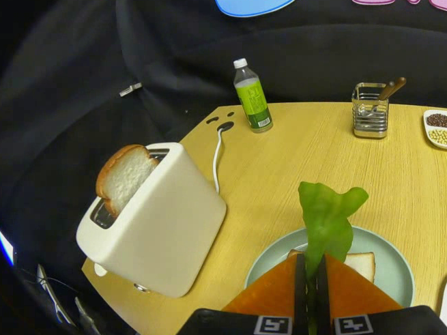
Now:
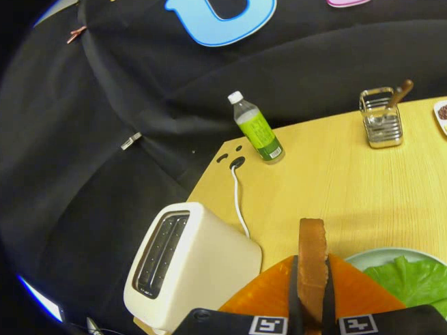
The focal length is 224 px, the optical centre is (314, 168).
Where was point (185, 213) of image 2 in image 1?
[163, 153]
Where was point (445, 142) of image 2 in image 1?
[426, 145]
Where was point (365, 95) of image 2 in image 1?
[361, 86]
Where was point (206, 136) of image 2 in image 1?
[202, 99]
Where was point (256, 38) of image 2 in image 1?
[275, 16]
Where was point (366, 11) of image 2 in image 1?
[385, 12]
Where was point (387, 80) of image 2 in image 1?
[386, 78]
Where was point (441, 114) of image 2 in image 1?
[430, 120]
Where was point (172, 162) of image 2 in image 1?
[163, 116]
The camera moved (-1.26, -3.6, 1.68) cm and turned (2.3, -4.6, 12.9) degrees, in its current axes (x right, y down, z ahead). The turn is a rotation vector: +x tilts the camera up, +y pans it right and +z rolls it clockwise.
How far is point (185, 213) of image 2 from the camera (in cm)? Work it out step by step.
In image 1: (163, 153)
Lens distortion: too large to triangulate
Depth ≈ 25.3 cm
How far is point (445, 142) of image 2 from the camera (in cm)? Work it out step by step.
In image 1: (426, 145)
Lens distortion: too large to triangulate
Depth ≈ 40.7 cm
